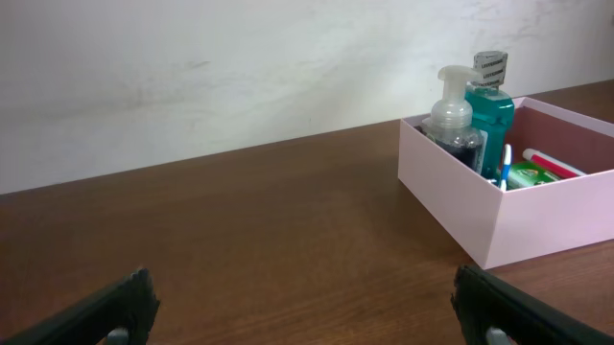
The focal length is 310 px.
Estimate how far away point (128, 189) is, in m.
0.528
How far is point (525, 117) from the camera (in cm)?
44.5
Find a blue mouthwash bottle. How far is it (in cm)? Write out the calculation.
Pixel: (491, 102)
Opposite edges: (483, 51), (498, 165)
Size in the image = √((498 - 483)² + (165 - 51)²) = 115 px
True size ≈ 12.9 cm
Depth = focal length · true size / size in the image = 310 · 12.9 / 115 = 34.8 cm
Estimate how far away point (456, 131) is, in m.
0.341
